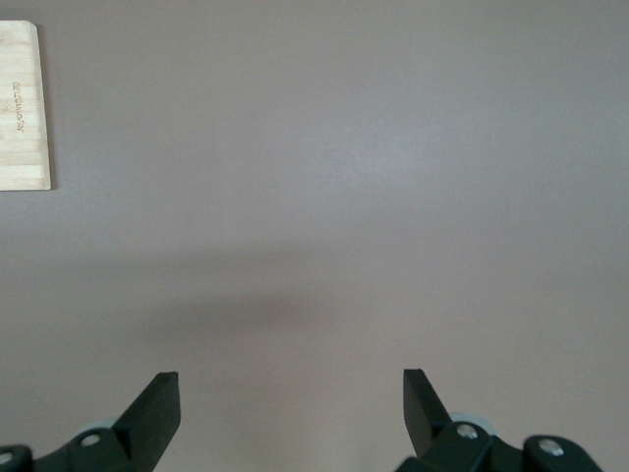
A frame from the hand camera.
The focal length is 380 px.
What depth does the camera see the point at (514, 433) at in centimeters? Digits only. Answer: 61.5
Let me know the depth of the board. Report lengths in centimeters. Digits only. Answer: 55.0
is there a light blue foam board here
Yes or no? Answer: No
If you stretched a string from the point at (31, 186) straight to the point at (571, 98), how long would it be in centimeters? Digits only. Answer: 81.5
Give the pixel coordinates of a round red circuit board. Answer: Not in frame
